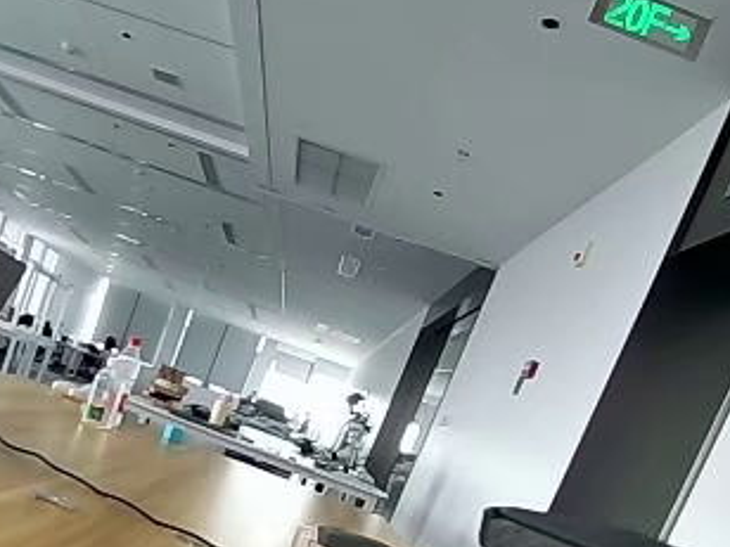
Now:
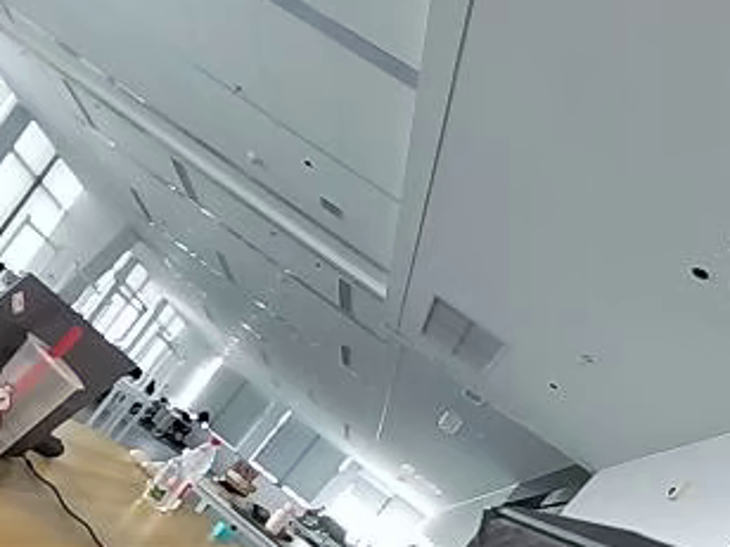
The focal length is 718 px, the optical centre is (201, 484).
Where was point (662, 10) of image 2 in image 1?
out of view
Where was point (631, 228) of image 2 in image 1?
out of view
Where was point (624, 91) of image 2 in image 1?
out of view
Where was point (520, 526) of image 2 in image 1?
on the gripper
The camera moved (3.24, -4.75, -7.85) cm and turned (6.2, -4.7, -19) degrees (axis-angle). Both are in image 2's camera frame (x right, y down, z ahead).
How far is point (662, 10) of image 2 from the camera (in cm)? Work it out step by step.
Match in image 1: out of view, so can't triangulate
Estimated depth ≈ 180.9 cm
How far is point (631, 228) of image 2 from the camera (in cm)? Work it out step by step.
Match in image 1: out of view, so can't triangulate
Estimated depth ≈ 249.4 cm
